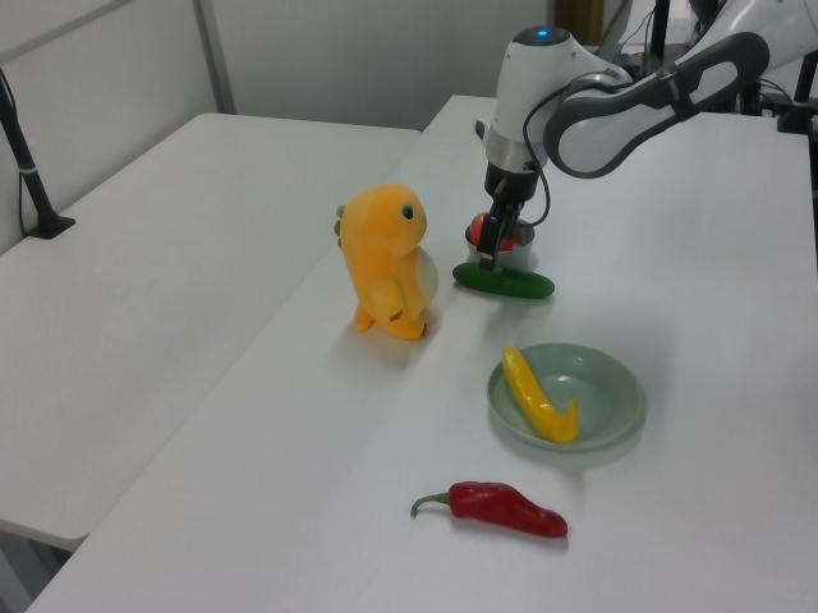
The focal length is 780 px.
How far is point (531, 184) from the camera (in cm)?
109.1
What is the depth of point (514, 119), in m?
1.019
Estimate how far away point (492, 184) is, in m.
1.101
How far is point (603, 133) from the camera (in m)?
0.906
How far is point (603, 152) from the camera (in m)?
0.918
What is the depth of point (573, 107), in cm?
91.5
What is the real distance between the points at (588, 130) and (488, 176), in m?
0.222
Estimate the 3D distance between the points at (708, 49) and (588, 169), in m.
0.182
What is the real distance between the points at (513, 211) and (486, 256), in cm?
7.6
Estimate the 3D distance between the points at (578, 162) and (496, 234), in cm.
20.1
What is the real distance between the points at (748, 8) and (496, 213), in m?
0.407
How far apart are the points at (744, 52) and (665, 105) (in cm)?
9.5
